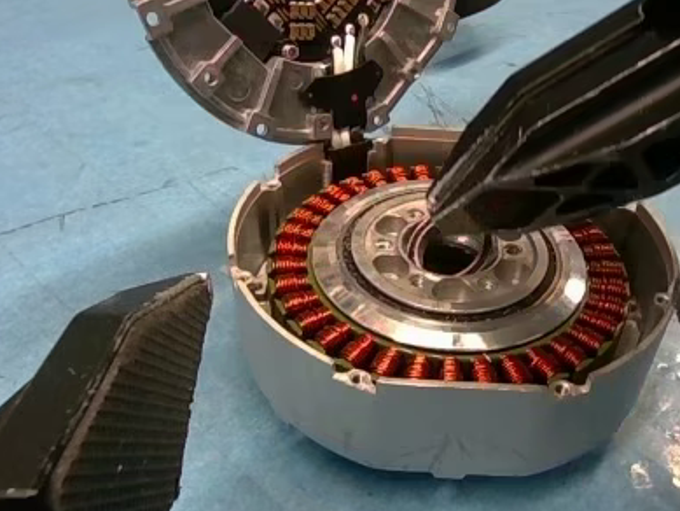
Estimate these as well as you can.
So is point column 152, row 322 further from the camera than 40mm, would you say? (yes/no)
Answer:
Yes.
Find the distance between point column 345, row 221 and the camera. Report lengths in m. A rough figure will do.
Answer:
0.16m.
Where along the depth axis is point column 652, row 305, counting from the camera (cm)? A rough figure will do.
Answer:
14cm.
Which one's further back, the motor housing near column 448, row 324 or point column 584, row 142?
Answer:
The motor housing near column 448, row 324.
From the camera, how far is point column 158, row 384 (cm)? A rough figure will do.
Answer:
9cm.
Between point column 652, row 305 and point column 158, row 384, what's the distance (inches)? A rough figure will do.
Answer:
4in.
